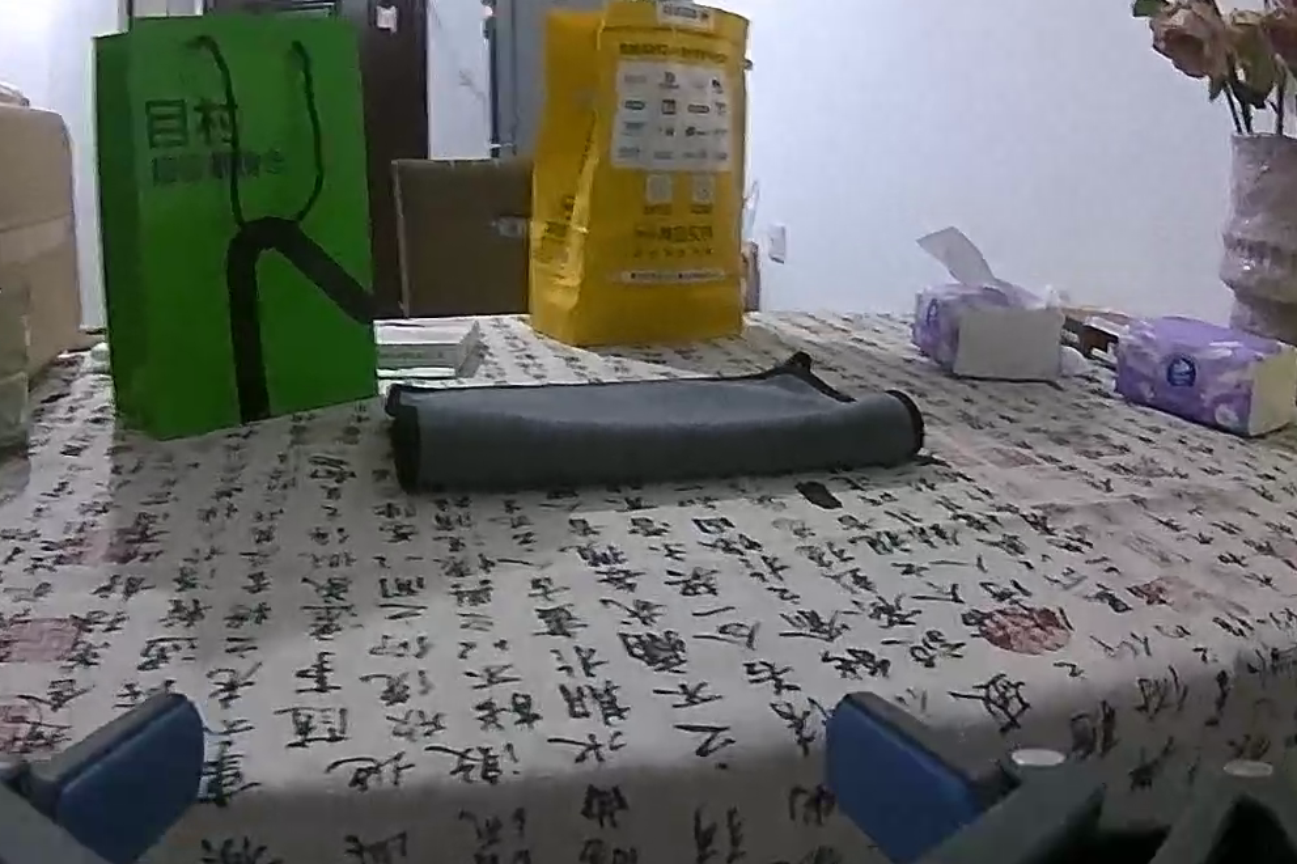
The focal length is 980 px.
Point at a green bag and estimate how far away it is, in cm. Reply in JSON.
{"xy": [234, 182], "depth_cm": 58.9}
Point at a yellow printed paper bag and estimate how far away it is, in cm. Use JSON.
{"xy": [641, 142], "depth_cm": 80.0}
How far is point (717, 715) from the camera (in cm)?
29.2
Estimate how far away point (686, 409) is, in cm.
54.8
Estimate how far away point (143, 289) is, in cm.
57.3
